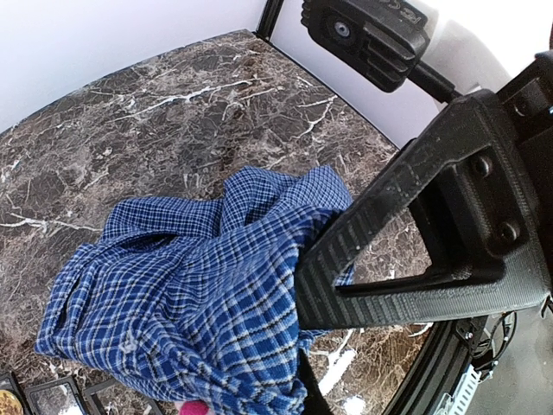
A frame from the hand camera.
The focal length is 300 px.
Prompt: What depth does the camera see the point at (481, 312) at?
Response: That's 7.0 cm.

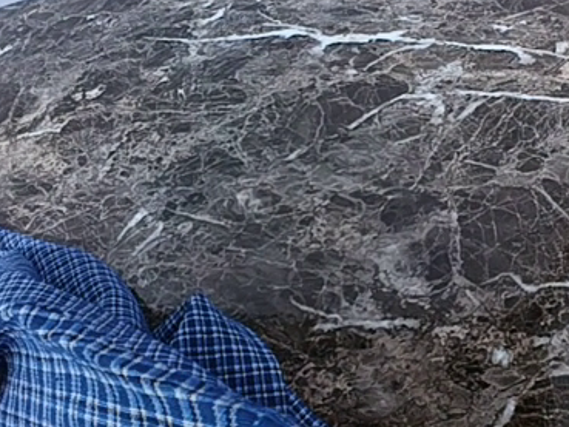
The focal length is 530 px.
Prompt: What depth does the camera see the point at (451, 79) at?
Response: That's 29.7 cm.

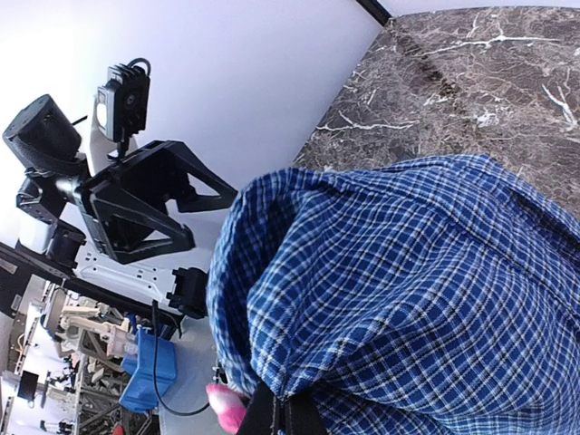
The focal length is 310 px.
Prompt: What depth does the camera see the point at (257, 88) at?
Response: That's 63.8 cm.

